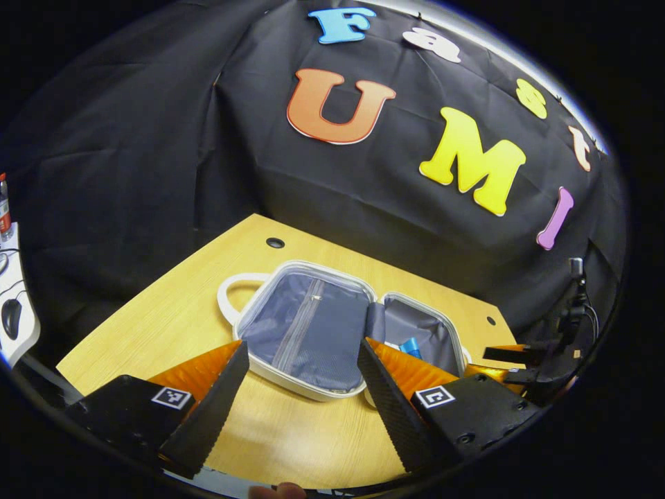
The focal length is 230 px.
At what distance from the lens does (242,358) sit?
4.62 inches

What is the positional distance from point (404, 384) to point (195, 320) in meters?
0.311

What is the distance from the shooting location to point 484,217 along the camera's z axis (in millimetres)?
594

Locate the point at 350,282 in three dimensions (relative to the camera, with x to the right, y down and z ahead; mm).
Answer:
(36, 74, 430)

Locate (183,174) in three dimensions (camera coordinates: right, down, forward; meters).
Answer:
(-0.460, -0.274, 0.536)

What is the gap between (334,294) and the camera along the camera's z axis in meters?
0.388

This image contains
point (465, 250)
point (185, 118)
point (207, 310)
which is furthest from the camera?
point (465, 250)

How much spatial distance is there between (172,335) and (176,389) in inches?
9.40

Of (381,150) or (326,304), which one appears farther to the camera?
(381,150)

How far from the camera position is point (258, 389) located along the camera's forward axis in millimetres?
224

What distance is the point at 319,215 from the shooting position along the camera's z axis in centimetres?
65.8

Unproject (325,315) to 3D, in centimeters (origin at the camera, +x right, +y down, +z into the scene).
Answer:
(-1.0, 12.0, 33.6)

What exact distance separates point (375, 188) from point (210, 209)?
1.788ft

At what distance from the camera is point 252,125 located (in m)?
0.524

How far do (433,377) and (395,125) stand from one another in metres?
0.643

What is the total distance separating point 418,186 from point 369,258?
0.295 m

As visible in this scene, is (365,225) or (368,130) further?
(365,225)

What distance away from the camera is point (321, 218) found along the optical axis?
26.10 inches

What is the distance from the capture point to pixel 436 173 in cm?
55.4

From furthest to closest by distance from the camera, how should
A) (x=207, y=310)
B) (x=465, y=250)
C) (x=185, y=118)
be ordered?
(x=465, y=250) → (x=185, y=118) → (x=207, y=310)

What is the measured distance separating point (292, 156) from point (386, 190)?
0.290m

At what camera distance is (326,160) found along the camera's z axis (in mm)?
577

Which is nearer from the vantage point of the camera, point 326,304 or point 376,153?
point 326,304
